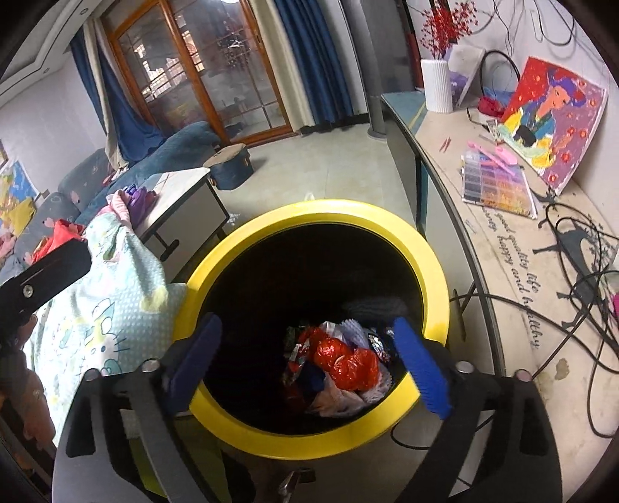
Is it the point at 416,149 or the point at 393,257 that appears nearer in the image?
the point at 393,257

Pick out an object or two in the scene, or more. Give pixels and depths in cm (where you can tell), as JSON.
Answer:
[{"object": "bright painting", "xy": [553, 116]}, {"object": "white ribbed vase", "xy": [437, 85], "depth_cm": 54.1}, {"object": "low table", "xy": [186, 194], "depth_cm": 77.1}, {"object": "blue sofa", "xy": [170, 147], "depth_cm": 155.9}, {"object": "trash bin", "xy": [426, 250], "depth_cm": 19.1}, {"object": "long counter", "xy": [499, 248], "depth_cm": 24.9}]

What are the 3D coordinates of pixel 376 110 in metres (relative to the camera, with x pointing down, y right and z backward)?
(-0.986, 0.474, -1.373)

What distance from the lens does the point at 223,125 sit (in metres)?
2.152

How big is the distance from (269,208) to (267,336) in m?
1.003

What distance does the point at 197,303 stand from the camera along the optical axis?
0.799 feet

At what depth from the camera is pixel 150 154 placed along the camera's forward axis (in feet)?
5.527

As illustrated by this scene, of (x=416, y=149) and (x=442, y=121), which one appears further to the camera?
(x=442, y=121)

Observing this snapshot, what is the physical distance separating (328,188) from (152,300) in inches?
45.58

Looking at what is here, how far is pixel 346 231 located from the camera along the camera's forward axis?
27.4 cm

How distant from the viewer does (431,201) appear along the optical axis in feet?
1.658

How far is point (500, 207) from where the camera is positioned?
284 mm

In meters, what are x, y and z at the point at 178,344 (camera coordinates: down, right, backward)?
(0.036, -0.052, -0.080)

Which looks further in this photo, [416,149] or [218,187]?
[218,187]

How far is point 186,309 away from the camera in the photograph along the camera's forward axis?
228 millimetres

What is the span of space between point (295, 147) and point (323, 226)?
1723mm

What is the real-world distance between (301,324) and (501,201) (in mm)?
393

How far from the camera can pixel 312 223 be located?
11.33 inches
